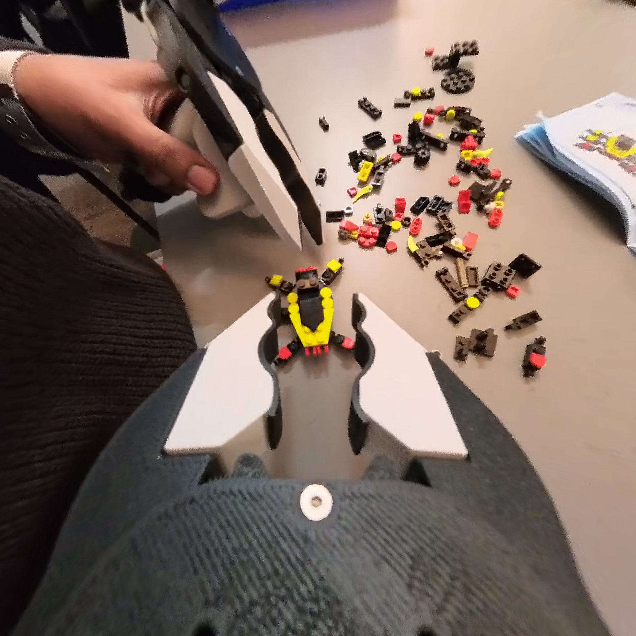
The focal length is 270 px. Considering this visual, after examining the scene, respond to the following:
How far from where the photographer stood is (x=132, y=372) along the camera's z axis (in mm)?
159

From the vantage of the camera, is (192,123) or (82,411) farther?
(192,123)

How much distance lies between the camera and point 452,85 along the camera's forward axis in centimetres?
26.4

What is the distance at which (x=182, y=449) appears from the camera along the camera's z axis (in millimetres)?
62

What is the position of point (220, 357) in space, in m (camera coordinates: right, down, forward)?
(-0.033, 0.013, 0.089)

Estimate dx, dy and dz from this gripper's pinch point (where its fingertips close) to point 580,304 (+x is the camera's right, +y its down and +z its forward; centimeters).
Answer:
(18.6, 0.5, 3.6)

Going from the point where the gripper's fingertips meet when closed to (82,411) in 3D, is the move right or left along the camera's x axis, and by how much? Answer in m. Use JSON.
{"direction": "left", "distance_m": 0.117}

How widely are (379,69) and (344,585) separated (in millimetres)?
399

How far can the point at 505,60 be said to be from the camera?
0.891 feet

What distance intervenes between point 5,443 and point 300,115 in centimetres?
32.9

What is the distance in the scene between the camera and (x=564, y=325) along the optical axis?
0.608 ft

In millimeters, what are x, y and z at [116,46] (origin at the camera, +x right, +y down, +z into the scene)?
(-554, -744, 732)

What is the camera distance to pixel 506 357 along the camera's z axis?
0.183 meters

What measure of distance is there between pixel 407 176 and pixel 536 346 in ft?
0.563

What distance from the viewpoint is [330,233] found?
0.229m

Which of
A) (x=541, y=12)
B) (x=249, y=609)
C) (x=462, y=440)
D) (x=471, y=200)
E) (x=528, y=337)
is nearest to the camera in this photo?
(x=249, y=609)

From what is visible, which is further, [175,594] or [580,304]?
[580,304]

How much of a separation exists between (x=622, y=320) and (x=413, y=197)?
17.2cm

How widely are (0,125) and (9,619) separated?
0.857 ft

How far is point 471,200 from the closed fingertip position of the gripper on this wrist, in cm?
17.1

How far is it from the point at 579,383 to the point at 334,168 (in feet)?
0.826

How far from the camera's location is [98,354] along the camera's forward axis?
5.77 inches

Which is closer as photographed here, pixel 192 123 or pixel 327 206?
pixel 192 123

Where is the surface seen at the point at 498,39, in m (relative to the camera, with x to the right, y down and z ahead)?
(0.191, -0.295, 0.283)

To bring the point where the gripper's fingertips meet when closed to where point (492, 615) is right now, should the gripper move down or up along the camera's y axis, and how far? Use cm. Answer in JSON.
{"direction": "down", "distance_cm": 5.7}

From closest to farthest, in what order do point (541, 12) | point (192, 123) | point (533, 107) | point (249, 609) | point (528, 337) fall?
point (249, 609), point (192, 123), point (528, 337), point (533, 107), point (541, 12)

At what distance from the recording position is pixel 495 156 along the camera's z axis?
0.237 m
